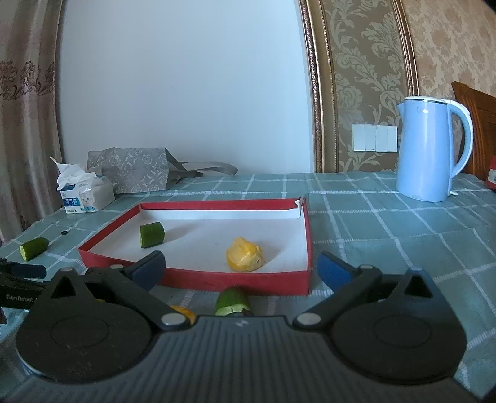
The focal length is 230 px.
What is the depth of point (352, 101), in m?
0.642
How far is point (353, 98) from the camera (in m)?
0.638
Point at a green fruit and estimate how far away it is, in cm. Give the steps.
Pixel: (152, 234)
Edge pixels: (149, 223), (154, 245)
Apparent size = sqrt((154 - 149)**2 + (245 - 223)**2) = 23 px
True size ~ 3.4 cm
Distance = focal length * true size / apparent size = 230 * 3.4 / 23 = 34.0 cm
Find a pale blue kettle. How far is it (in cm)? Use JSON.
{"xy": [426, 170], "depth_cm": 38.7}
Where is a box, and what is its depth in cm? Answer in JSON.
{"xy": [92, 195], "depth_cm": 49.3}
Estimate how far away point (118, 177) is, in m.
0.602
